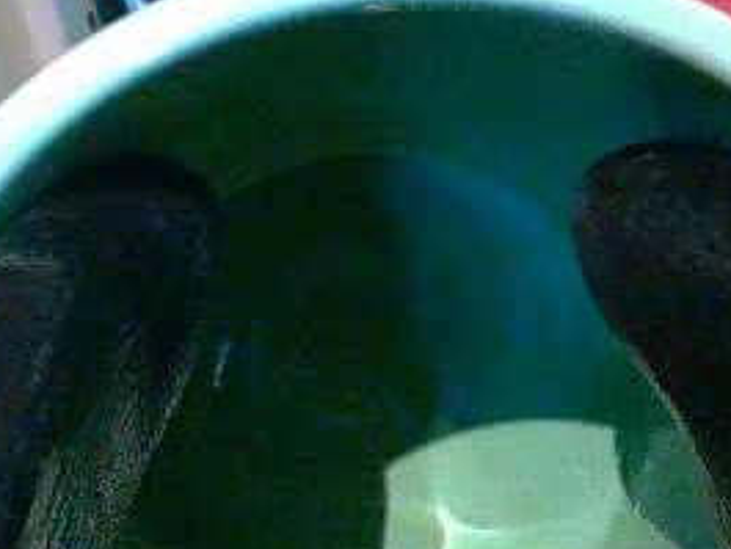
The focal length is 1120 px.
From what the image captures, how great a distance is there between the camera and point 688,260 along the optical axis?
8.5 centimetres

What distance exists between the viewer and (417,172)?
0.13 metres

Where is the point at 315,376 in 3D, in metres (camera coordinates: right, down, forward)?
(-0.006, 0.013, 0.143)

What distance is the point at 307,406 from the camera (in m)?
0.14

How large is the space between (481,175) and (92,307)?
65mm

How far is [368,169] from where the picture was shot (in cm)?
13.2

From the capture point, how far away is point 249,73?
9.6 centimetres

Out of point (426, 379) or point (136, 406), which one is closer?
point (136, 406)

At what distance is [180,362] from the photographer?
9.5 centimetres

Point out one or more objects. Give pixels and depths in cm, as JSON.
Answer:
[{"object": "pale green mug", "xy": [343, 17], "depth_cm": 8.4}]

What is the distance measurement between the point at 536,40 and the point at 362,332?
2.35 inches

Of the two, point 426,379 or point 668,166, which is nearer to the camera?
point 668,166

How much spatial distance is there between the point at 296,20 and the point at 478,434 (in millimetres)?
77

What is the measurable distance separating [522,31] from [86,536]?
51 mm

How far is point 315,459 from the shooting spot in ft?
0.47

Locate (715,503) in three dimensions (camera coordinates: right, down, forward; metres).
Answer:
(0.025, 0.016, 0.083)

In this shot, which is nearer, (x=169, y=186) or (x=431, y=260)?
(x=169, y=186)

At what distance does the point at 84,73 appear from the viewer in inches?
3.10
